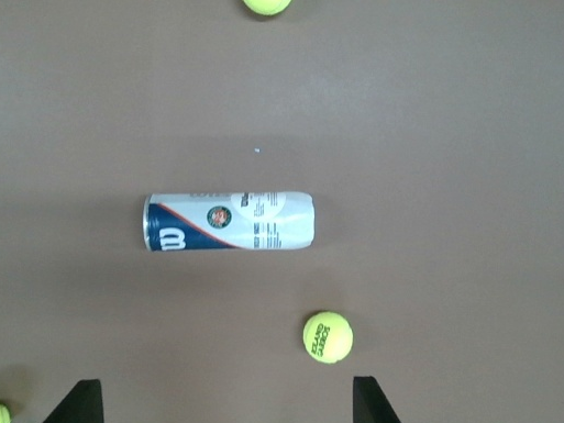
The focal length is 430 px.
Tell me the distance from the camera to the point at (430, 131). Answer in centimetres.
About 58.7 centimeters
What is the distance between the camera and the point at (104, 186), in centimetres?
About 57.2 centimeters
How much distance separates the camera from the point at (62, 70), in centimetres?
About 54.3 centimeters
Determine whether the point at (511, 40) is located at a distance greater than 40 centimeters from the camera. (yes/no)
Yes
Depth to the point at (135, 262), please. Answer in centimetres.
About 59.2 centimeters
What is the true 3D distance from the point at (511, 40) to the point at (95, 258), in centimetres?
About 63.3 centimeters
